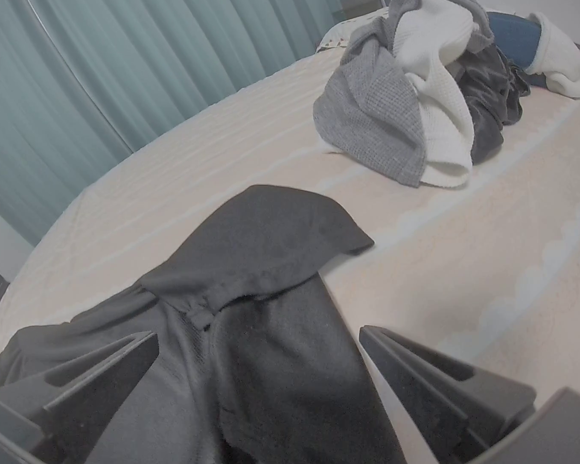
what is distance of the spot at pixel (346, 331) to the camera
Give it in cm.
10.9 cm
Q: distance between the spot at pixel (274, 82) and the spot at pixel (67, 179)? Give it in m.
1.656 m
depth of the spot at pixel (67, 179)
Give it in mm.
1104 mm
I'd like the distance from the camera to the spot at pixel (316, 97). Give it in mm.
370 mm
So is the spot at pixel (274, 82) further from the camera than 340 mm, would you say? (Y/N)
Y
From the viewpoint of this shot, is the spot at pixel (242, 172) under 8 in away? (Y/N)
N
